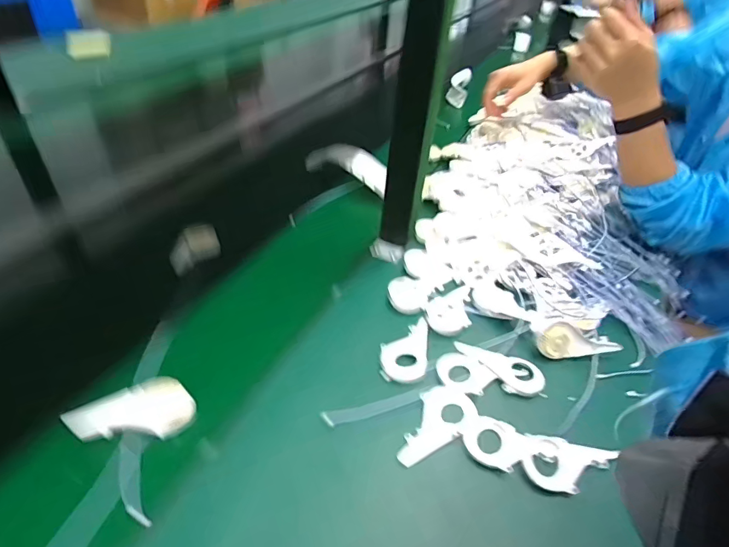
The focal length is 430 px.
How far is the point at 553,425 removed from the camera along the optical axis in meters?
0.430

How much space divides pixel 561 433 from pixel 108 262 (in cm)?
77.9

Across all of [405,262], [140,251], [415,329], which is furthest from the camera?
[140,251]

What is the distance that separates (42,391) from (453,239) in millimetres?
664

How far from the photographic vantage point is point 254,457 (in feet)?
1.469

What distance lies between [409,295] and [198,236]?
304mm

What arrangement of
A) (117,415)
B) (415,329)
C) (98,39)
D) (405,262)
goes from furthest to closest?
1. (98,39)
2. (405,262)
3. (415,329)
4. (117,415)

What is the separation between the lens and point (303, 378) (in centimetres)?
48.8

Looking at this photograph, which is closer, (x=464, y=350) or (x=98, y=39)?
(x=464, y=350)

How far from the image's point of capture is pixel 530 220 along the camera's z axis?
2.094 feet

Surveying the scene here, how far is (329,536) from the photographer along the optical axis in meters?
0.432

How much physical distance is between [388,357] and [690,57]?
0.372m

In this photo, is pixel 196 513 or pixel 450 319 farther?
pixel 450 319

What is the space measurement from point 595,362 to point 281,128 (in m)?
0.814

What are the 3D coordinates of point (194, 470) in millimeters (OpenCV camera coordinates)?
(-165, 190, 418)

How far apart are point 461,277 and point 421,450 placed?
0.836 ft

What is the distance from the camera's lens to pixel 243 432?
45.3 cm

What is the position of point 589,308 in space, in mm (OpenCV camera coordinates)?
(280, 44, 540)

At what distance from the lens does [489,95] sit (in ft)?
2.788

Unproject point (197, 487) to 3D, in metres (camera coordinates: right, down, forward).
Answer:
(-0.160, 0.205, 0.414)

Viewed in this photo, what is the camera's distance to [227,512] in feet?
1.371

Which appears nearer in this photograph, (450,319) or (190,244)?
(450,319)

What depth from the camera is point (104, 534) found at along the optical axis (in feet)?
1.143
